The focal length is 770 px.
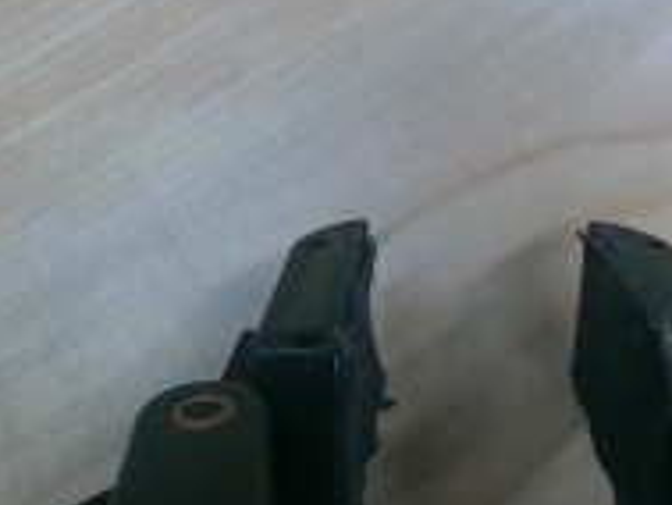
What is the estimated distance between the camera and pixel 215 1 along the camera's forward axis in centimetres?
13.0

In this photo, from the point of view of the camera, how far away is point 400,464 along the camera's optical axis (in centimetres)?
10.9

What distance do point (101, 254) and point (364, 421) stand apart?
5.8 centimetres

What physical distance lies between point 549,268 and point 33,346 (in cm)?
7.9

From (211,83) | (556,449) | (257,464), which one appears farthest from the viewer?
(211,83)

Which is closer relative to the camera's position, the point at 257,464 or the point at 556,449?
the point at 257,464

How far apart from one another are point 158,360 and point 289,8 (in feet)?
0.197

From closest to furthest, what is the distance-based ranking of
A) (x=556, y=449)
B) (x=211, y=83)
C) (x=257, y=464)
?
(x=257, y=464)
(x=556, y=449)
(x=211, y=83)

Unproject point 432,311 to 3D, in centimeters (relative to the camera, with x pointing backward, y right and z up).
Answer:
(-11.3, 1.4, -0.9)

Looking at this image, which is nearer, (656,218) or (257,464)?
(257,464)

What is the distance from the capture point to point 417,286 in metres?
0.114

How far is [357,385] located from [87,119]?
7.3 centimetres

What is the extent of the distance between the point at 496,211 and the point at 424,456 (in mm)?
37

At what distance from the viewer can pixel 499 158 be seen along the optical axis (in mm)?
116

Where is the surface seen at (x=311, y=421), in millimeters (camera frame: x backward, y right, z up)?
(-74, -2, -16)

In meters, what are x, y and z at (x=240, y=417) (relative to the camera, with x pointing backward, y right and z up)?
(-0.071, -0.009, -0.015)

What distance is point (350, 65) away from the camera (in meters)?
0.124

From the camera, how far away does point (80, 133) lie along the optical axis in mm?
130

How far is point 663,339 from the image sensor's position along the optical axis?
6.9 cm

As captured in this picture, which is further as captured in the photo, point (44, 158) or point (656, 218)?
point (44, 158)

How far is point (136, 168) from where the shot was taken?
0.126 m

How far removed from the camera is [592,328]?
0.087 m

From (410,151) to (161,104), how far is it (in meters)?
0.041
